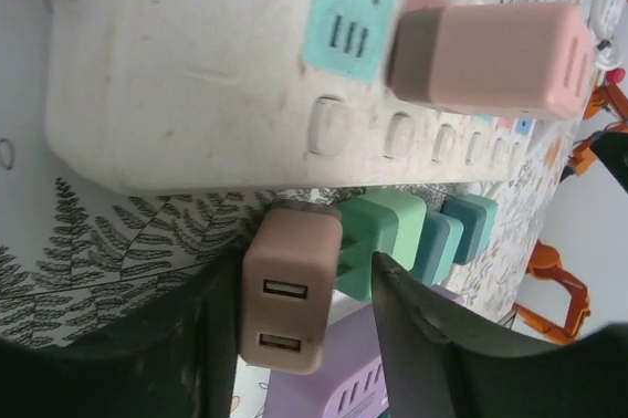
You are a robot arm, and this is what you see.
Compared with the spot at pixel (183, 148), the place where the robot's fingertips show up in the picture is lower.
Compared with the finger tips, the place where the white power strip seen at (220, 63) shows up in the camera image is higher.
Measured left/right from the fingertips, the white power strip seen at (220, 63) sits 1.7 centimetres to the left.
